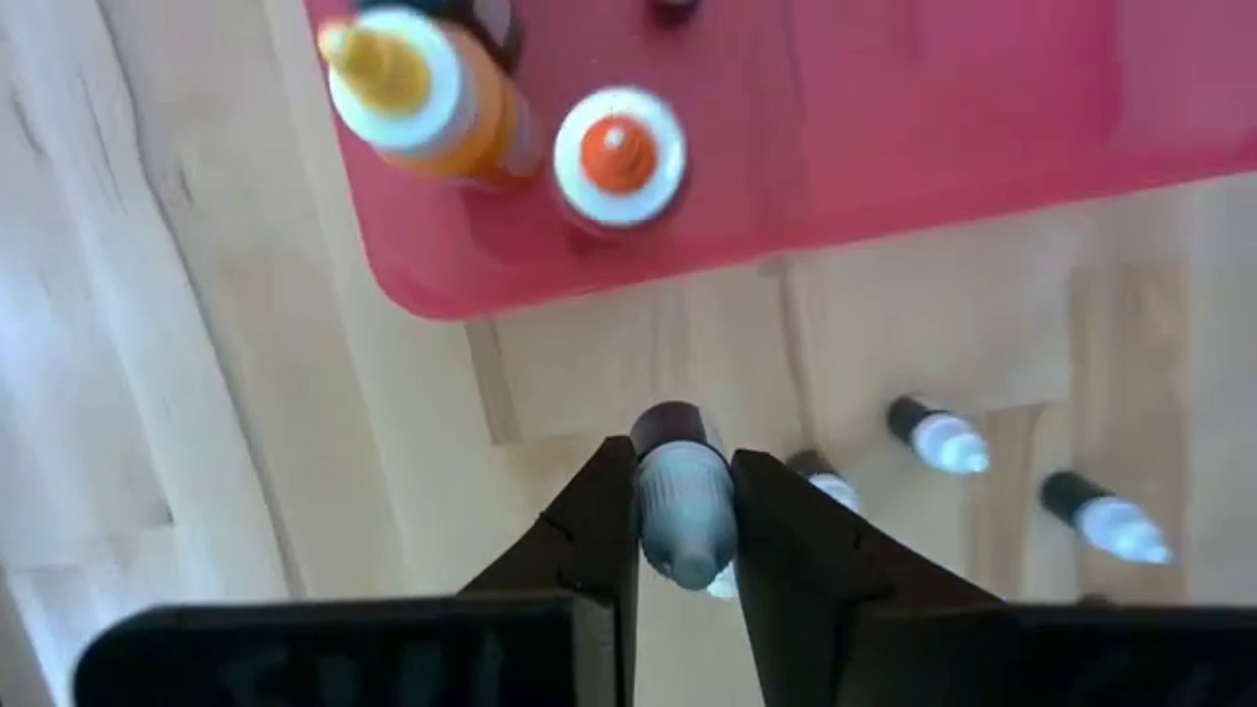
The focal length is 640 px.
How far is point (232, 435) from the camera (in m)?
0.24
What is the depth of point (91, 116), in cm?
22.1
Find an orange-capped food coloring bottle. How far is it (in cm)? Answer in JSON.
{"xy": [429, 105], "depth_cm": 12.6}
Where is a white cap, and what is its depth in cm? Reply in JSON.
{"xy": [688, 484], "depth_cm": 9.0}
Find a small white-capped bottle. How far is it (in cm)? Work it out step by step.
Location: (939, 435)
Endpoints: (925, 464), (950, 413)
Size in pixels = sqrt((950 - 925)**2 + (464 - 413)**2) = 57 px
Physical size ~ 1.9 cm
Depth = focal length * physical size / size in pixels = 640 * 1.9 / 57 = 21.3 cm
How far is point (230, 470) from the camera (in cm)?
24.6
